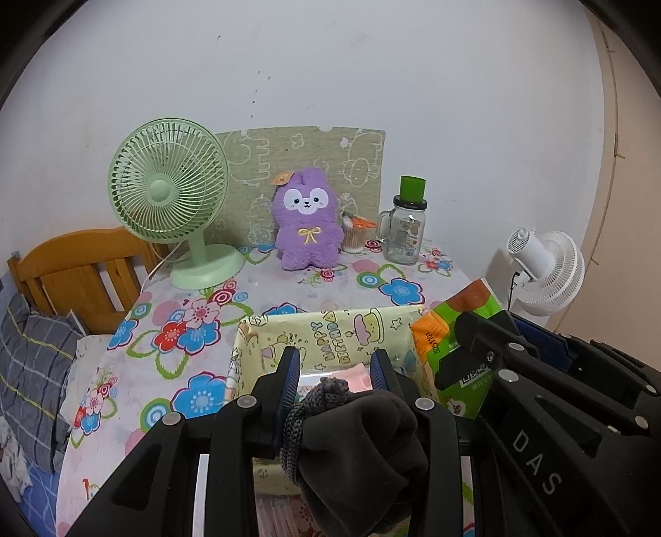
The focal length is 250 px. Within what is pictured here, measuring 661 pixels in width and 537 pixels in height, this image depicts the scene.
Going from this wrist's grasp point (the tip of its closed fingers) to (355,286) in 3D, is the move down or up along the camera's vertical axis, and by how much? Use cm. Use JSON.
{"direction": "up", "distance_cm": 3.8}

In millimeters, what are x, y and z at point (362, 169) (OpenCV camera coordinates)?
(70, -280, 551)

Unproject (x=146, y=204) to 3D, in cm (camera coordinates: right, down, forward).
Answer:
(-28.6, -12.9, 29.6)

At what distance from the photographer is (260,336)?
0.25m

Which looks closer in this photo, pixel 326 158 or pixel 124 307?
pixel 326 158

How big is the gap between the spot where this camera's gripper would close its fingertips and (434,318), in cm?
6.2

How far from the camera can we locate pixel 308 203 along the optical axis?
0.48 m

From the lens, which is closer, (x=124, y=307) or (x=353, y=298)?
(x=353, y=298)

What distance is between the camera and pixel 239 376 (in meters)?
0.19

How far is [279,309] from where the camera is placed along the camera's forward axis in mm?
407

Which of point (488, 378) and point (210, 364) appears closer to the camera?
point (488, 378)

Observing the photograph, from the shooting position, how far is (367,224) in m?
0.51

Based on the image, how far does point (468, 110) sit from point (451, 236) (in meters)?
0.38

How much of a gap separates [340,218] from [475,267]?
0.50 meters

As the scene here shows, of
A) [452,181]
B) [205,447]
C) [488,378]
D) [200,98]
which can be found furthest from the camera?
[452,181]

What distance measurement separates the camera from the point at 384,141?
51.7 cm

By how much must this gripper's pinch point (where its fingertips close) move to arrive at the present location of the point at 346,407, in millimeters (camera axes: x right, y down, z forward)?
(4, 0, -63)

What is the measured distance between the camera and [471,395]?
4.27 inches

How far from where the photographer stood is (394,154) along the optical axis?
21.11 inches

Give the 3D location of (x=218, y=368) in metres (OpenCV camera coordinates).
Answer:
(-0.152, 0.106, 0.300)

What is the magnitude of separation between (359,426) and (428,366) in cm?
8.6

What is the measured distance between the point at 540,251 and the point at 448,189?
32.9cm

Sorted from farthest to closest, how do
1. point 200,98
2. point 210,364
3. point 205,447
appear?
point 200,98
point 210,364
point 205,447

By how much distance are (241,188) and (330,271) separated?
287 mm

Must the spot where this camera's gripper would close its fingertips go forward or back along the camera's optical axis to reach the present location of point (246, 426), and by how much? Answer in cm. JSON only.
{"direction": "back", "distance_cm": 6.4}

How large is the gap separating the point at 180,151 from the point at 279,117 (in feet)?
0.88

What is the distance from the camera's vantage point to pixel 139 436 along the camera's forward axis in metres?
0.20
